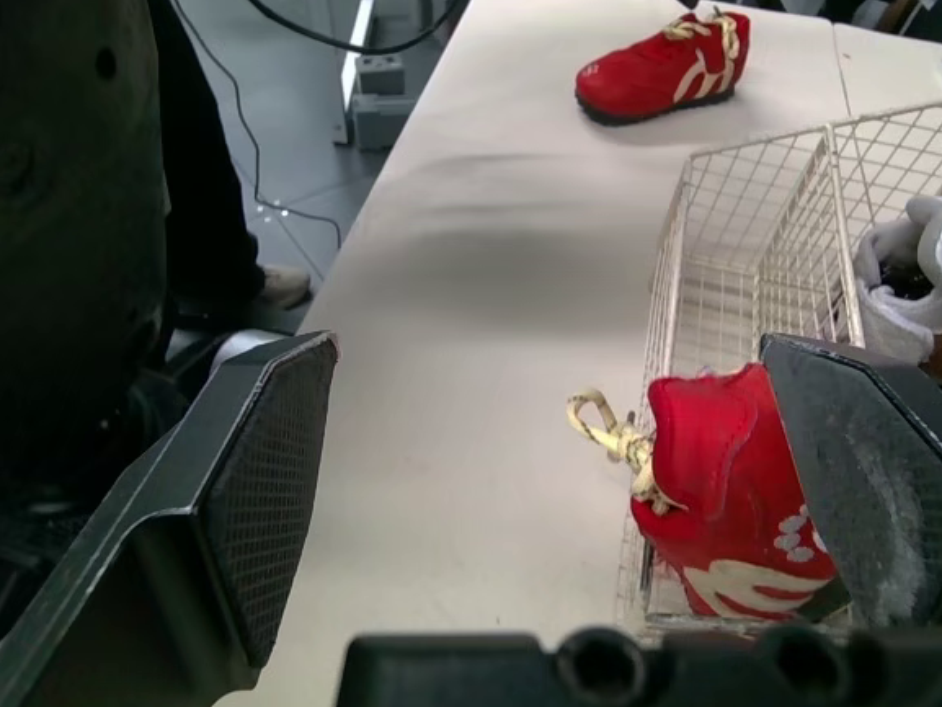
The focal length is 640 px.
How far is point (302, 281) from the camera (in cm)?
113.5
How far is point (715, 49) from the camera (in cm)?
52.6
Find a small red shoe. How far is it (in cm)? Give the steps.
Position in the image: (688, 66)
Edge pixels: (576, 89), (748, 47)
Apparent size = √((748 − 576)² + (89 − 47)²) = 177 px
Physical size ≈ 15.3 cm
Distance from the camera = focal length × physical size ÷ apparent size = 640 × 15.3 ÷ 177 = 55.3 cm
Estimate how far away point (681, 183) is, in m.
0.363
